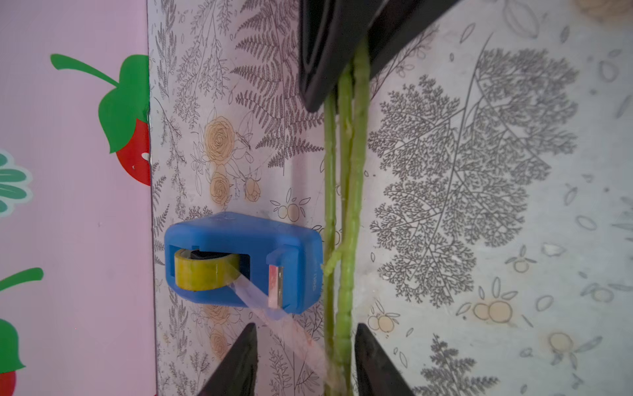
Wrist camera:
from the fingertips, is the yellowish tape roll under 4cm away
(A) Yes
(B) No
-> B
from the fingertips, is the leaf at pixel (519, 17) under 8cm away
(A) Yes
(B) No
-> B
